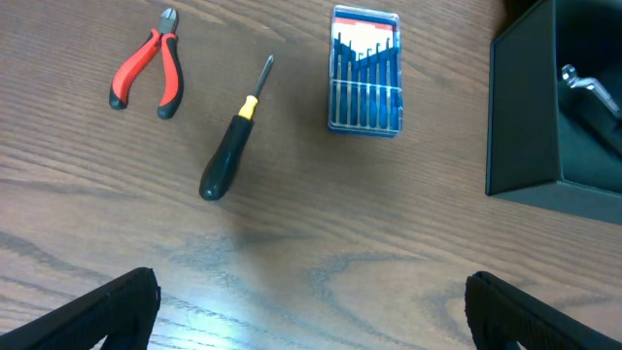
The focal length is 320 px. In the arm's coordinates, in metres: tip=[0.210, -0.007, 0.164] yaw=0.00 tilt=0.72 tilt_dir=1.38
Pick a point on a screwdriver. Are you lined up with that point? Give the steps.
Screwdriver: at (219, 174)
Going straight down, the gripper lands at: (277, 267)
Gap right in the picture ≈ -0.051 m
Gap up in the picture ≈ 0.074 m
Picture right, in the arm's axes = (cos(yaw), sin(yaw)) = (cos(0.00), sin(0.00)) = (1.000, 0.000)
Picture up, in the arm's axes = (-sin(yaw), cos(yaw)) = (0.000, 1.000)
Move = gap right × picture right + gap up × picture up = -0.051 × (1.000, 0.000) + 0.074 × (0.000, 1.000) = (-0.051, 0.074) m
New position = tip + move = (0.210, -0.007) + (-0.051, 0.074) = (0.159, 0.067) m
Length of the move = √((-0.051)² + 0.074²) = 0.090 m
Lined up (within 0.02 m)? 0.090 ≥ 0.02, so no
